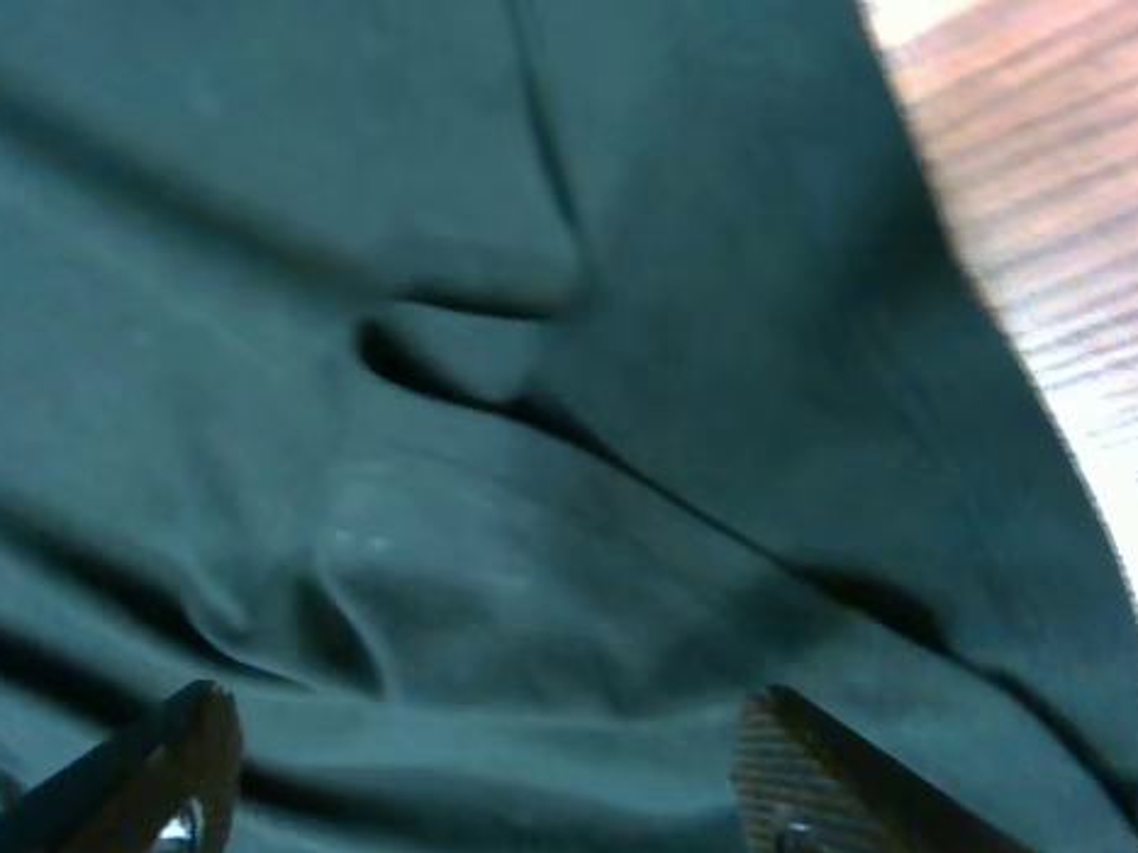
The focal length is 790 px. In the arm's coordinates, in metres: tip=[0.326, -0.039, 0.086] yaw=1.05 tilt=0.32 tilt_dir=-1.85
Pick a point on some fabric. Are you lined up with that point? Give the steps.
Fabric: pixel (376, 361)
Spot straight below the gripper: (617, 407)
Error right in the image ≈ -0.056 m
Error up in the image ≈ 0.004 m
Image right, in the arm's axes = (cos(yaw), sin(yaw)) = (cos(1.05), sin(1.05)) = (0.498, 0.867)
Image up, in the arm's axes = (-sin(yaw), cos(yaw)) = (-0.867, 0.498)
Move = error right · image right + error up · image up = -0.056 · (0.498, 0.867) + 0.004 · (-0.867, 0.498) = (-0.031, -0.047) m
Goal = tip + move = (0.326, -0.039) + (-0.031, -0.047) = (0.295, -0.086) m
Length of the move = √((-0.031)² + (-0.047)²) = 0.056 m
Lined up (within 0.02 m)? 0.056 ≥ 0.02, so no
